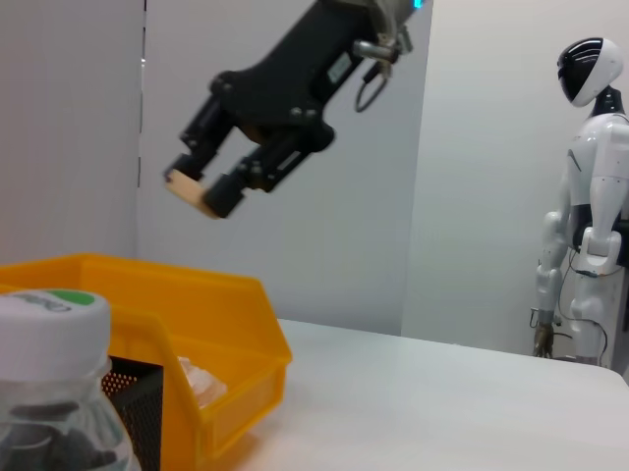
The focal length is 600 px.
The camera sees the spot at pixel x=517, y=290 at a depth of 2.50 m.
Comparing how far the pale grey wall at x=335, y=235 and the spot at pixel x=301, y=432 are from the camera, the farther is the pale grey wall at x=335, y=235.
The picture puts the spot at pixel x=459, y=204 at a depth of 2.51 m.
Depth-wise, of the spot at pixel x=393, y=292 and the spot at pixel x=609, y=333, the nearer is the spot at pixel x=393, y=292.
